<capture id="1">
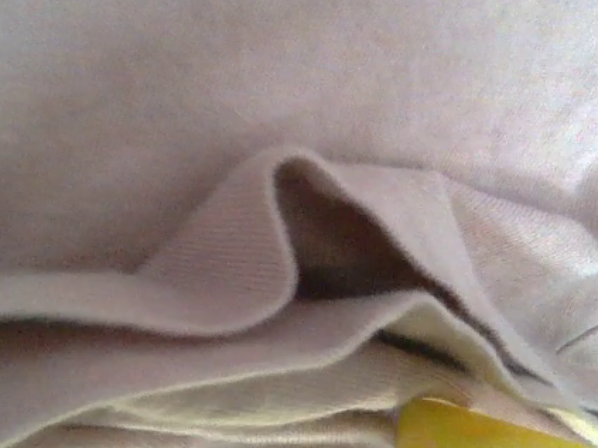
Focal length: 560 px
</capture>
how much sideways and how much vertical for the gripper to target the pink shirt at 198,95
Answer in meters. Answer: 0.006m left and 0.053m up
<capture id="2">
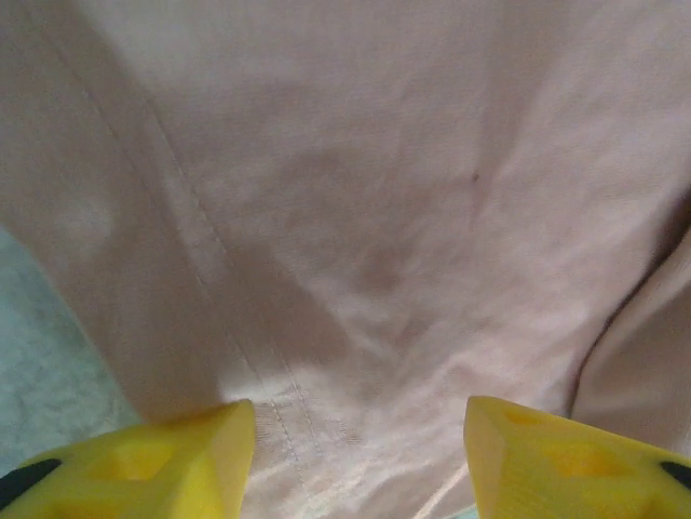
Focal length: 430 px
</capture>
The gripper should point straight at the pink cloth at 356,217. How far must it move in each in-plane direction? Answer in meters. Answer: 0.000m left and 0.046m up
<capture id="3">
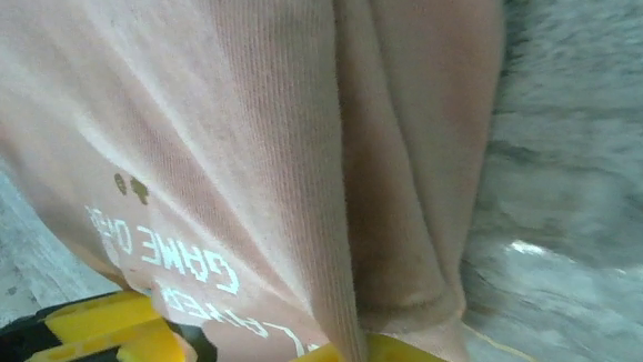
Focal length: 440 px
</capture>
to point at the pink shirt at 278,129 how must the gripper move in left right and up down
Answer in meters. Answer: 0.014m left and 0.051m up
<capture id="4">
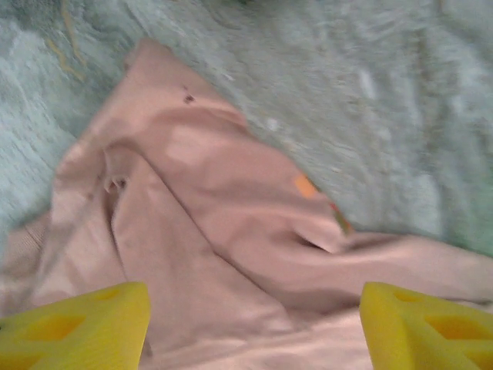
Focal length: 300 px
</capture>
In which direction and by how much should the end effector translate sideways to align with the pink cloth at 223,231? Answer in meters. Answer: 0.025m left
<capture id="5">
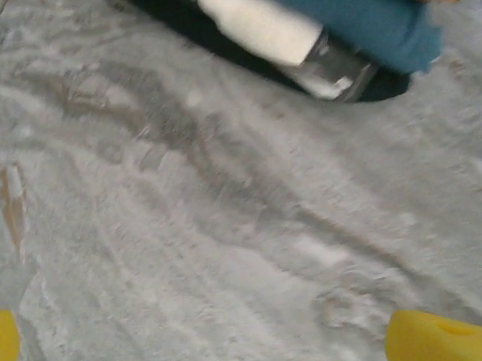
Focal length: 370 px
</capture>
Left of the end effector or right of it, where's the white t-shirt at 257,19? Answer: right
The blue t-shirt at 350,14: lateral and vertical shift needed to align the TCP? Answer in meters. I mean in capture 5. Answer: 0.092m right and 0.074m up
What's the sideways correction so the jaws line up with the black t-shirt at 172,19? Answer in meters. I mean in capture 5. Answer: 0.021m left
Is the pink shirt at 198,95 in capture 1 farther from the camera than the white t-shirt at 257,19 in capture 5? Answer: no
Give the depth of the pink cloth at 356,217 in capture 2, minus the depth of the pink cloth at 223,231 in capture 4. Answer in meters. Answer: -0.177m
